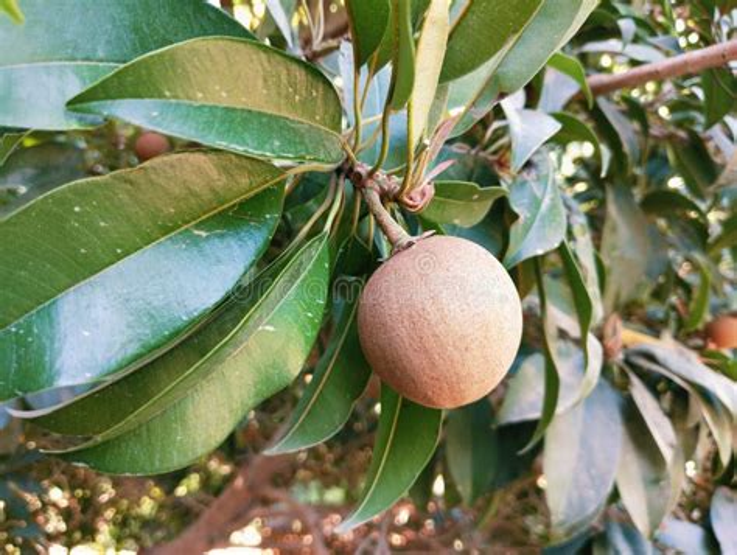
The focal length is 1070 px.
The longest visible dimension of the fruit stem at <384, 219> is twenty-seven millimetres.
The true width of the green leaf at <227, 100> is thirty-five millimetres.
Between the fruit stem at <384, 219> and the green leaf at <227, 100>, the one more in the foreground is the green leaf.
